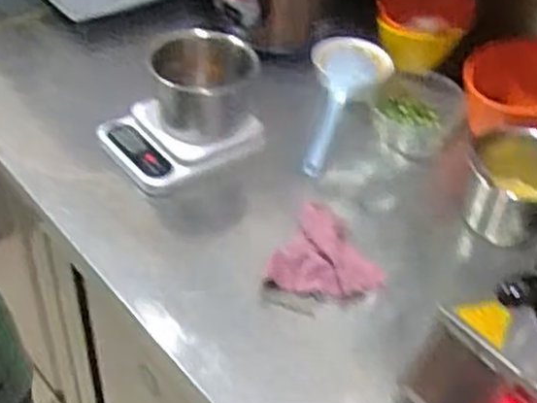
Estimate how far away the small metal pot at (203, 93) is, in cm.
102.2
